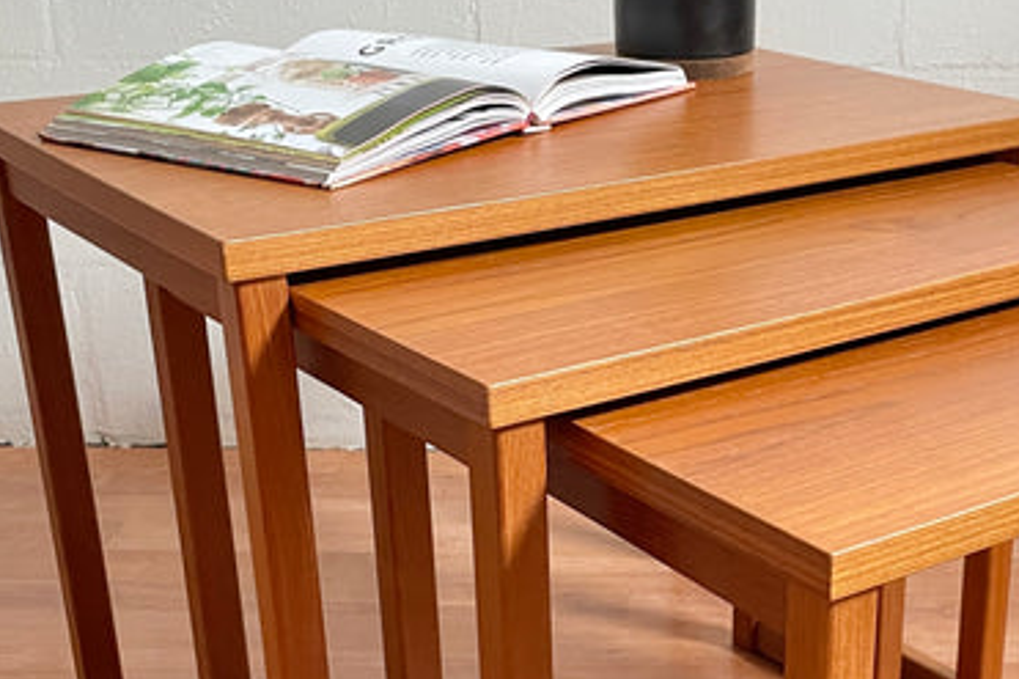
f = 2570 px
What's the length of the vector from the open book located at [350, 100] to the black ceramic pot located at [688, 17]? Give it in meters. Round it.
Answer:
Around 0.3 m
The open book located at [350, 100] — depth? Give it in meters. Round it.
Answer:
Around 1.5 m
